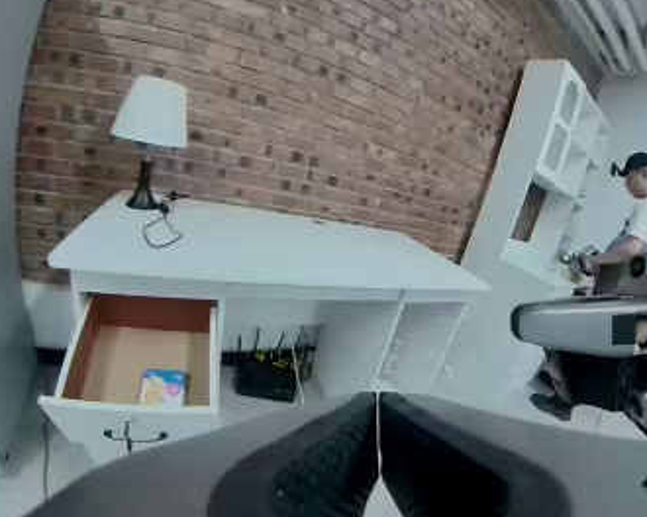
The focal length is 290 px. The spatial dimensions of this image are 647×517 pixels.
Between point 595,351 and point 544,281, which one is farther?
point 544,281

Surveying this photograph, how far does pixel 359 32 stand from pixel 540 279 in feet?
4.696

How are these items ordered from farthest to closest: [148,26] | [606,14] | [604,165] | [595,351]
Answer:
[604,165] > [606,14] > [148,26] > [595,351]

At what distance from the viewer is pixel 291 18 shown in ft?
3.018

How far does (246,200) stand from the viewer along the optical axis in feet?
3.797

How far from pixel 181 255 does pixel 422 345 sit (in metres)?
0.980

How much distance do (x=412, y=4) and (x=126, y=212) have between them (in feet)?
4.548

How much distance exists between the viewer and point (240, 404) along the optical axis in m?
1.162

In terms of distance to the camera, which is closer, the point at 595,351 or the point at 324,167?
the point at 595,351

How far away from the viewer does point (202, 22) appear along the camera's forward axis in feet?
2.732

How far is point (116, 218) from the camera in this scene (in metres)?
0.721

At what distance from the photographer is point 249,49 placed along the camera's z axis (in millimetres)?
928

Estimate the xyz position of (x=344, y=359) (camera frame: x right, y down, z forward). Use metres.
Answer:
(0.078, 0.415, 1.185)

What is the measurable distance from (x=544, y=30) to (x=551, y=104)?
2.394ft

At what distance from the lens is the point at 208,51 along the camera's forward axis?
0.886 m

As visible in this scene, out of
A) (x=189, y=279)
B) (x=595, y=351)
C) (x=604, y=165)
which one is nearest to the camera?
(x=595, y=351)

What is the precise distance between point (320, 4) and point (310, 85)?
32.3 cm

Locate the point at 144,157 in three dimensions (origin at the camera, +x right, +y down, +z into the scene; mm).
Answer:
(-536, -290, 804)

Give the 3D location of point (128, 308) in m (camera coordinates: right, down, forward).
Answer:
(-0.467, 0.120, 0.659)

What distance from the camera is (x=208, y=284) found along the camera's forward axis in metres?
0.651

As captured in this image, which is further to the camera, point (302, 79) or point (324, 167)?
point (324, 167)

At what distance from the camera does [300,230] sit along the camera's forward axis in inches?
41.74

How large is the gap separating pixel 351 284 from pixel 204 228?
442 millimetres
